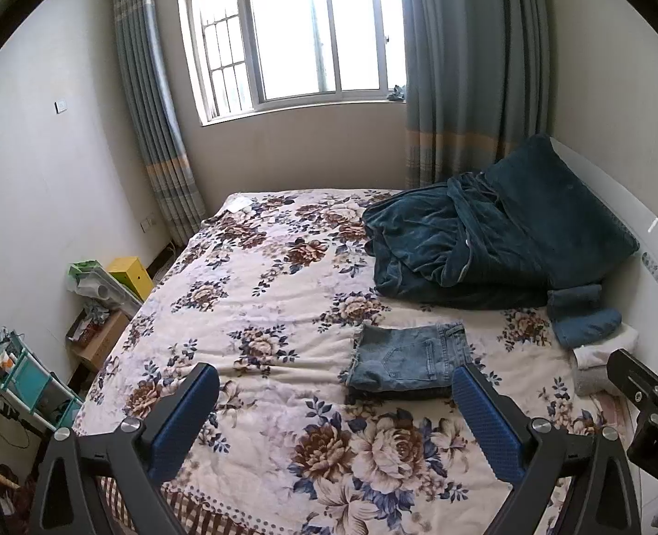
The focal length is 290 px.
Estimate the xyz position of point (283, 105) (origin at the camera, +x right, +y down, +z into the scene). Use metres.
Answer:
(-0.311, -1.092, 1.689)

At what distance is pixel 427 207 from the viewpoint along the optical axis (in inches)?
42.77

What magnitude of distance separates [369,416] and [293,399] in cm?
20.5

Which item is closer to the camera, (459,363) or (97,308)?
(459,363)

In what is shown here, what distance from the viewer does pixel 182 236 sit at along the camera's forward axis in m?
2.21

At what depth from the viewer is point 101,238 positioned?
154.6cm

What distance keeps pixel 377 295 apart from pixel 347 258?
23.3cm

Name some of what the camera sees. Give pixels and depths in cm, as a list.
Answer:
- jeans [408, 359]: 69.2 cm

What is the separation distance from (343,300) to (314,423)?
1.414ft

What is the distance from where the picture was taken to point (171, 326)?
939mm

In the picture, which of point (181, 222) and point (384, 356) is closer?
point (384, 356)

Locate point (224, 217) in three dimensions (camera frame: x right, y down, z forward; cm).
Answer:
(-60.2, -29.1, 155.2)

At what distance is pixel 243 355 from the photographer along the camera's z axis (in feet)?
2.67

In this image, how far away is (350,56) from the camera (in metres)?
1.43

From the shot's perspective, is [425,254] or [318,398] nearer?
[318,398]

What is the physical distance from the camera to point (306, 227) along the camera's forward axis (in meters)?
1.34

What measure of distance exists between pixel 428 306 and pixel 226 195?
5.805 feet

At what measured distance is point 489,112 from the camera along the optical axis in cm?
125.7
